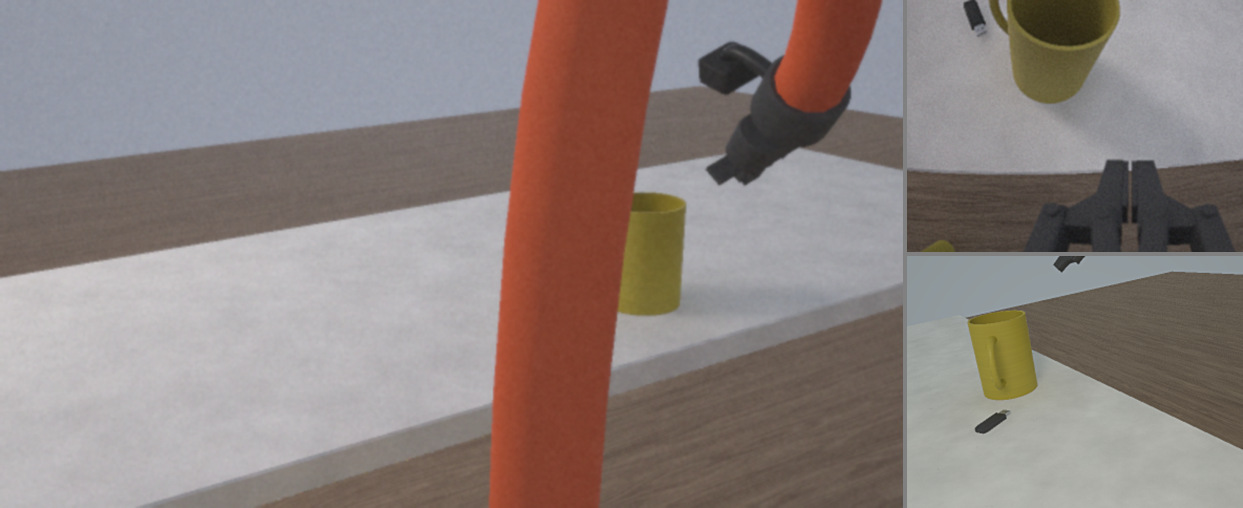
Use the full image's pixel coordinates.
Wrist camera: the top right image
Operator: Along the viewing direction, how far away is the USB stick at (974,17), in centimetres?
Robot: 25.9
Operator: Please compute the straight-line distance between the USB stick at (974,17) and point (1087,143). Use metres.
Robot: 0.193
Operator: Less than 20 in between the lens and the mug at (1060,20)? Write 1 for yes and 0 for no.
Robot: 1
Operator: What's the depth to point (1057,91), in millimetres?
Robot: 226
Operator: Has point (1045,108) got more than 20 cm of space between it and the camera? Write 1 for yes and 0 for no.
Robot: 1
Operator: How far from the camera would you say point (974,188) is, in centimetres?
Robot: 85.3
